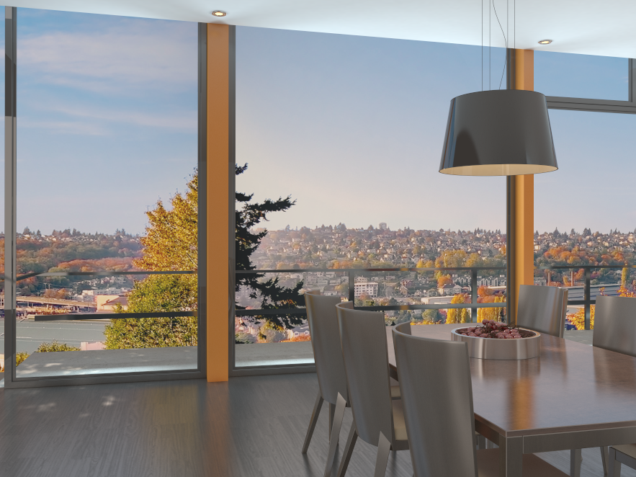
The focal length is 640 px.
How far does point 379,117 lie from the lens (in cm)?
618

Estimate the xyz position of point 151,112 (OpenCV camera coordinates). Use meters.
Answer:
(-1.47, -1.12, 5.70)

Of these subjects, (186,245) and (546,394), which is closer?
(546,394)

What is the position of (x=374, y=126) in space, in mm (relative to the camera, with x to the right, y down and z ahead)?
(552, -1086, 6170)

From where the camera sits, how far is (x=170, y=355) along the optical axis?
5.75 metres

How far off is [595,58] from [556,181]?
1.41m

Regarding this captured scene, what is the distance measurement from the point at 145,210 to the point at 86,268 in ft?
2.32

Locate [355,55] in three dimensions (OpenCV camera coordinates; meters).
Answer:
(0.36, -1.76, 6.12)

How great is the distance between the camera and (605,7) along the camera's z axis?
5137 millimetres

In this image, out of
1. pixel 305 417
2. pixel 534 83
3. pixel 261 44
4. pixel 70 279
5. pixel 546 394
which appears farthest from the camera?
pixel 534 83

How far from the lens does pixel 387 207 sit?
620 cm

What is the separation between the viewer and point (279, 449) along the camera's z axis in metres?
3.85

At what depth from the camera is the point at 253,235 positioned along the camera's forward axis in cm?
591

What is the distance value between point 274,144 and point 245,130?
0.96 feet

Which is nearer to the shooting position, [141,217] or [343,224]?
[141,217]

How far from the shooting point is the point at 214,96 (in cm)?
563

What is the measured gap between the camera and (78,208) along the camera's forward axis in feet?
18.3

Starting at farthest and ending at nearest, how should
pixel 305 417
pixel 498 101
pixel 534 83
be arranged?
pixel 534 83 → pixel 305 417 → pixel 498 101

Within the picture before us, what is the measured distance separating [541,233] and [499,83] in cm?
160

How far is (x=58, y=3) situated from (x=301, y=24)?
78.3 inches

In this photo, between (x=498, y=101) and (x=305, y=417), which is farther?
(x=305, y=417)

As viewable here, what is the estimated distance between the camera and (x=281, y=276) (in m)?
5.97

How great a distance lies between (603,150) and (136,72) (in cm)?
480
